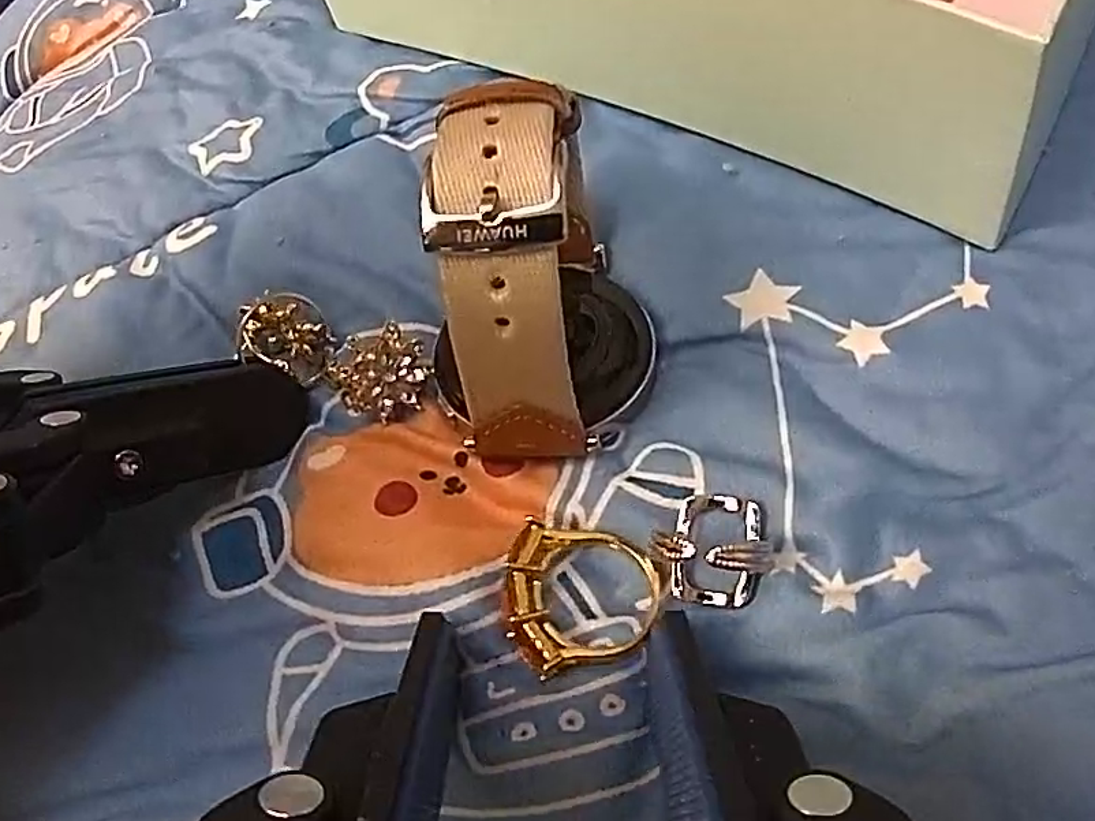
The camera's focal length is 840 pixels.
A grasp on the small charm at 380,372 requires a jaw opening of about 1.8 cm.
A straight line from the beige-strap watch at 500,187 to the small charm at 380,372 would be 5.7 cm long.
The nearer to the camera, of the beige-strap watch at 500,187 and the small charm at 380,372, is the beige-strap watch.
